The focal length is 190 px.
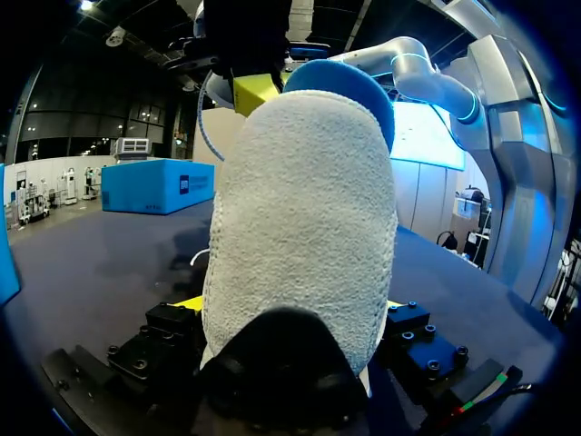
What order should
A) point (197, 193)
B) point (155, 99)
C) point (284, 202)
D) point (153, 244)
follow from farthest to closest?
point (155, 99), point (197, 193), point (153, 244), point (284, 202)

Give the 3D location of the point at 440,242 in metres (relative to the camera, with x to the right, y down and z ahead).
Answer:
(2.100, 0.285, 2.041)

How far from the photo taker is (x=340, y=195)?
0.208 feet

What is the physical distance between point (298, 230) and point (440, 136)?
2.110 metres

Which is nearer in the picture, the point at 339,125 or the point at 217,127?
the point at 339,125

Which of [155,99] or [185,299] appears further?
[155,99]

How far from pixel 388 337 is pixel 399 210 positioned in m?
2.486

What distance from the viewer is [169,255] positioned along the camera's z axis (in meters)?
0.212

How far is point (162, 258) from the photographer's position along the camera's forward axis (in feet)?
0.662

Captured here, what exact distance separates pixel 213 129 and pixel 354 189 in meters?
2.906

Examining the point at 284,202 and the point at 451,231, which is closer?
the point at 284,202

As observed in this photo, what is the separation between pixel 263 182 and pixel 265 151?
12 millimetres

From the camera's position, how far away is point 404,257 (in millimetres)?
266

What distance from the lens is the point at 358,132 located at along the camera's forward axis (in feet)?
0.214

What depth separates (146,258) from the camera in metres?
0.191

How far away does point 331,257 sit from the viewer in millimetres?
60

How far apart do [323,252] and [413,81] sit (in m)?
0.516

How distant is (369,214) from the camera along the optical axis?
64 millimetres

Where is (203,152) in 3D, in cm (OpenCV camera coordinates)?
(-124.2, -102.2, 246.7)

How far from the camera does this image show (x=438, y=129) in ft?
4.236

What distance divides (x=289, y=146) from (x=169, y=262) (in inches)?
8.16

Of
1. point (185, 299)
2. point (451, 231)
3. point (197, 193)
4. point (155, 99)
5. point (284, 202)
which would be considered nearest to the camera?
point (284, 202)

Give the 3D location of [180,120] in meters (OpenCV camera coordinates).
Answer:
(-3.564, -3.338, 4.895)
